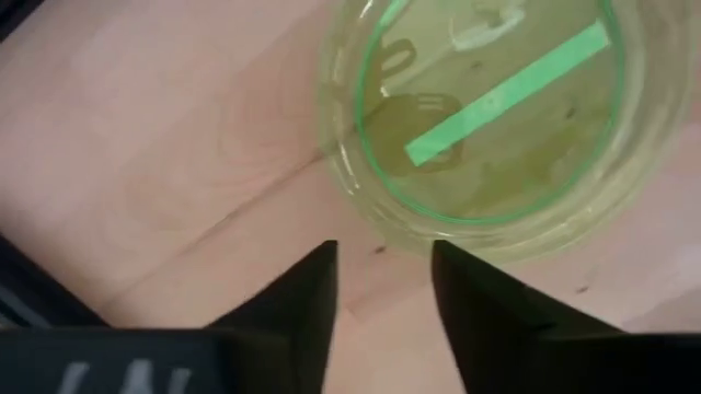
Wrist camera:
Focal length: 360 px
**Question:** Find the distance between the green strip and the camera. Use cm.
**Answer:** 15.4 centimetres.

**Question:** width of the green strip in cm?
**Answer:** 1.2 centimetres.

**Question:** Next: overall length of the green strip. Use cm.
**Answer:** 9.6 centimetres.

